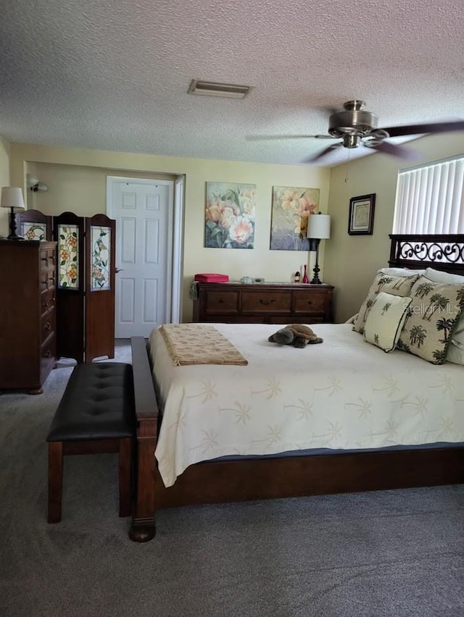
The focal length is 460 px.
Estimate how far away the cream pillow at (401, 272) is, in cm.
359.9
